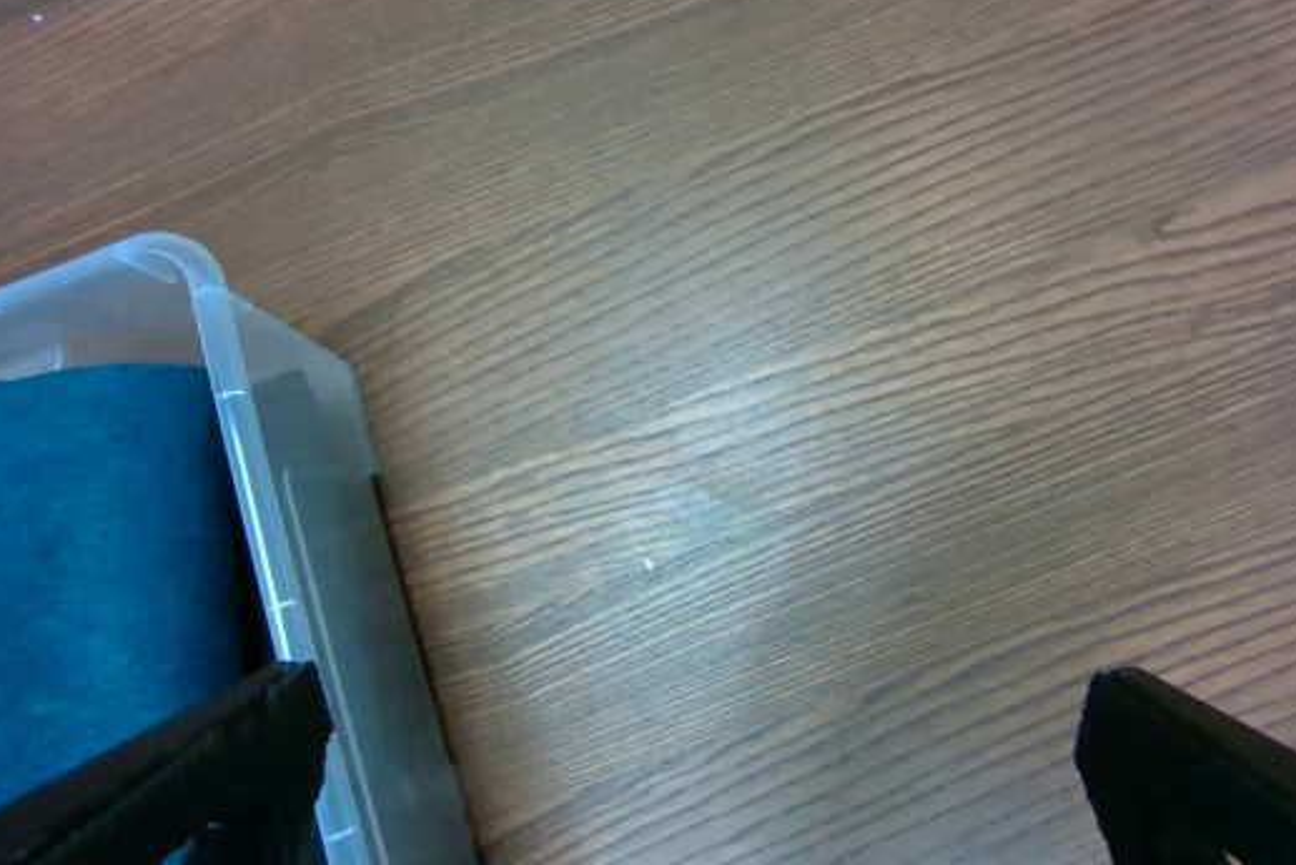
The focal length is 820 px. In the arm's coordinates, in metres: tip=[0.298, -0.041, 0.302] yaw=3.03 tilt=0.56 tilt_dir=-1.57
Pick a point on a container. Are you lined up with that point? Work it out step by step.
Container: pixel (134, 304)
Going straight down, the gripper lands at: (749, 561)
Error right in the picture ≈ -0.265 m
Error up in the picture ≈ 0.113 m
Picture right, in the arm's axes = (cos(yaw), sin(yaw)) = (cos(3.03), sin(3.03)) = (-0.994, 0.111)
Picture up, in the arm's axes = (-sin(yaw), cos(yaw)) = (-0.111, -0.994)
Move = error right × picture right + error up × picture up = -0.265 × (-0.994, 0.111) + 0.113 × (-0.111, -0.994) = (0.251, -0.142) m
Goal = tip + move = (0.298, -0.041) + (0.251, -0.142) = (0.549, -0.183) m
Length of the move = √(0.251² + (-0.142)²) = 0.288 m
Lined up (within 0.02 m)? 0.288 ≥ 0.02, so no
